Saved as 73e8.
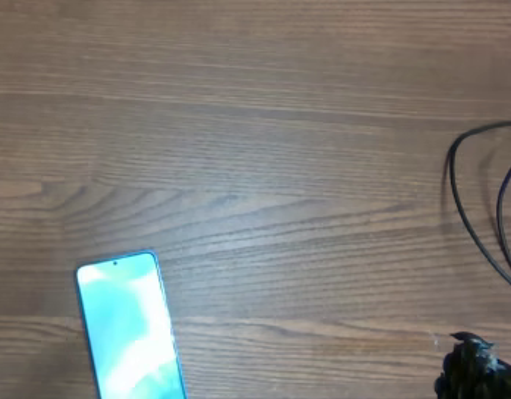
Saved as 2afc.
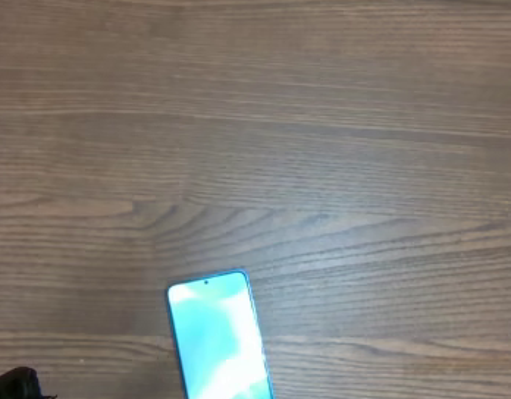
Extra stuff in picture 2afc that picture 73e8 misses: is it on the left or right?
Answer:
Left.
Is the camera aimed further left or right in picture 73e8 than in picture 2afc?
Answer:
Right.
